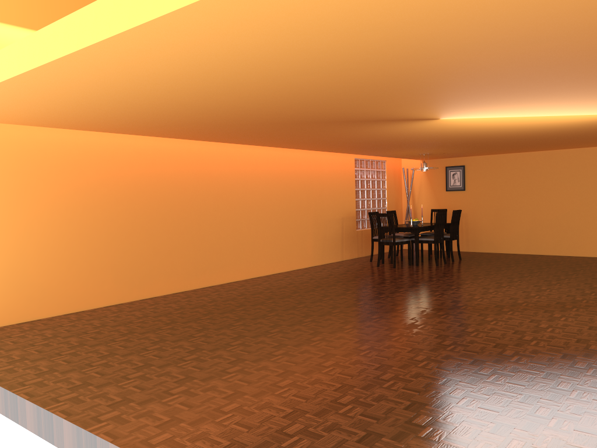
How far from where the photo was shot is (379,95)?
136 inches

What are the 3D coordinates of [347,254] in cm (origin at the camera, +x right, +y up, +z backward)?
(83, -52, -870)

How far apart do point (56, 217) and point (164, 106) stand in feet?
6.63

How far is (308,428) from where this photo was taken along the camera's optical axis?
2.34m

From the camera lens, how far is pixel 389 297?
5323mm

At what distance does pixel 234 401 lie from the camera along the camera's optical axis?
2684 millimetres

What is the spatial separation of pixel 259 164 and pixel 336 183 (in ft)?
5.97

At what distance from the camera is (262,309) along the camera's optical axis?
494cm

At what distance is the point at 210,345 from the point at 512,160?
691cm

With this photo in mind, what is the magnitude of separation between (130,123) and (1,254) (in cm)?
164

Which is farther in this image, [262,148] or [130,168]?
[262,148]

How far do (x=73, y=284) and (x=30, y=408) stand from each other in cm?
242

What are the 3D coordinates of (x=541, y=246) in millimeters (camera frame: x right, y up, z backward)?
(4032, -373, -8585)

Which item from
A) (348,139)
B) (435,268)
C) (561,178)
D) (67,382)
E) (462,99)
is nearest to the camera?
(67,382)

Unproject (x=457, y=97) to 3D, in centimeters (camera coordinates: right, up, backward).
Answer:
(110, 88, -359)

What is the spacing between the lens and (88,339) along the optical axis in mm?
4026

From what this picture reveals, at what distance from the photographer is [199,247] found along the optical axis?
20.5 ft

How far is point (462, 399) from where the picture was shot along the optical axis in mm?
2627

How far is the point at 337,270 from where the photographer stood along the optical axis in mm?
7397

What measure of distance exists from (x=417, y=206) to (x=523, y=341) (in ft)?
21.3

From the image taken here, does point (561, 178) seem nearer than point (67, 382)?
No

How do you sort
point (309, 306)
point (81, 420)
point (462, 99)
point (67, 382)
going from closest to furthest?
point (81, 420) < point (67, 382) < point (462, 99) < point (309, 306)

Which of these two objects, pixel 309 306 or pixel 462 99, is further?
pixel 309 306
